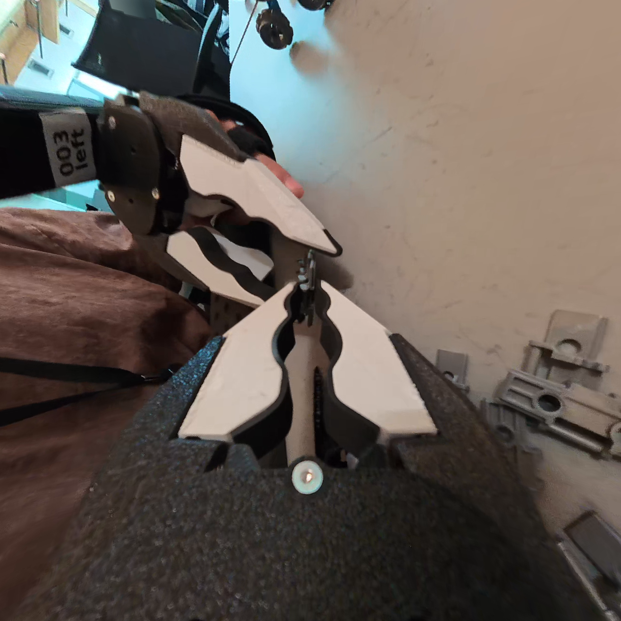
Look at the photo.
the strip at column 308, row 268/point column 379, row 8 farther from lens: point column 379, row 8
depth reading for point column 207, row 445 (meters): 0.06
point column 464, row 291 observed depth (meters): 0.11
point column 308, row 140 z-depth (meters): 0.23
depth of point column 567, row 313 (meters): 0.08
